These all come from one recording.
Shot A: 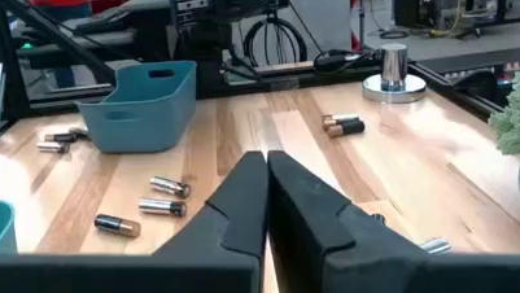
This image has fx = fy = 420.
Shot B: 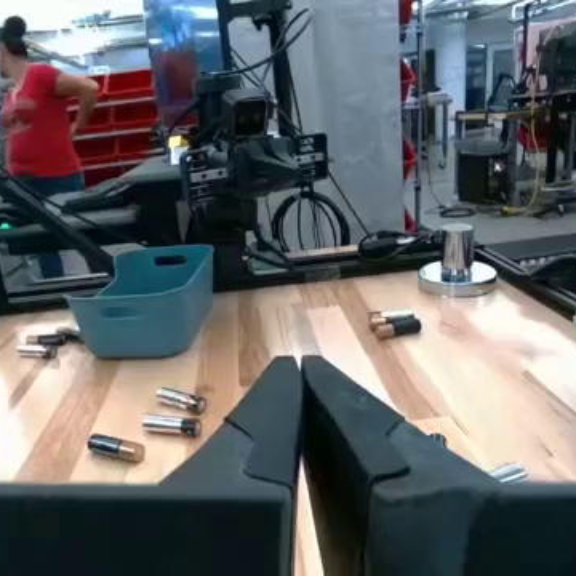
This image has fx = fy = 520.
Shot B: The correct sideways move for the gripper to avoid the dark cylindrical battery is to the right.
